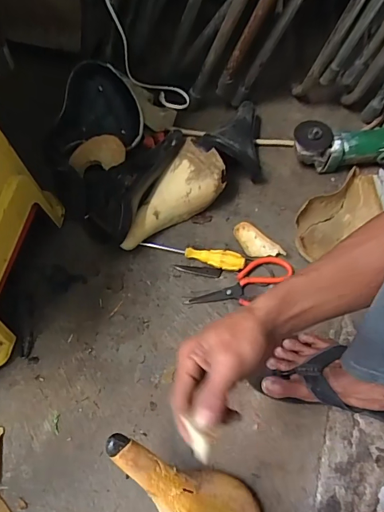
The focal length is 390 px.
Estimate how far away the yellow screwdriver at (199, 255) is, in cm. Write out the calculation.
Edges: (141, 246), (247, 263)
Actual size across the line of sight ≈ 19.6 cm
Size in the image = √((247 − 141)² + (263 − 246)²) = 107 px
Distance from the camera = focal length × actual size / size in the image = 390 × 19.6 / 107 = 71.4 cm
